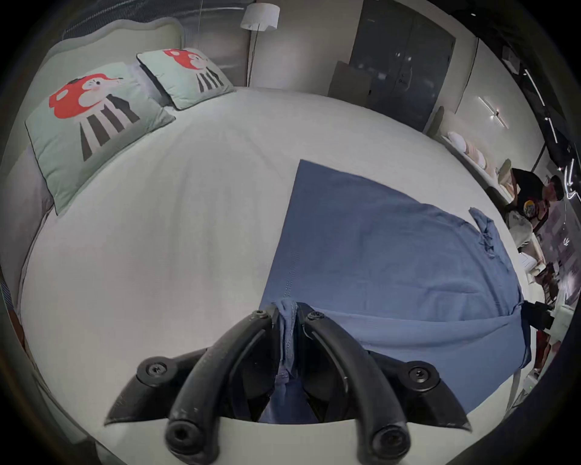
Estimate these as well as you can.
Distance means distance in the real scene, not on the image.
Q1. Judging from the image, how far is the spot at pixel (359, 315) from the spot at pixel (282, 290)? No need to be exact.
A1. 3 inches or so.

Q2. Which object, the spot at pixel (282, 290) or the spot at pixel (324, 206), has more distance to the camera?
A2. The spot at pixel (324, 206) is farther.

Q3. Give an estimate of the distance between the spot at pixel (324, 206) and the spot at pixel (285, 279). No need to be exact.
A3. About 4 inches, straight-line.

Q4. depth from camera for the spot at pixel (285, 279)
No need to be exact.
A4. It's roughly 6 inches from the lens.

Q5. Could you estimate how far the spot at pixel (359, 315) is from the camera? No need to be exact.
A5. Maybe 6 inches.

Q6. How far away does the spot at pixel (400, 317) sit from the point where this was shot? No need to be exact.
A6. The depth is 6 inches.

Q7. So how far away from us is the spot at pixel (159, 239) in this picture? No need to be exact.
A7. Looks like 6 inches.

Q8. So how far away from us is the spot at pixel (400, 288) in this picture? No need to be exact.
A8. Close to 6 inches.

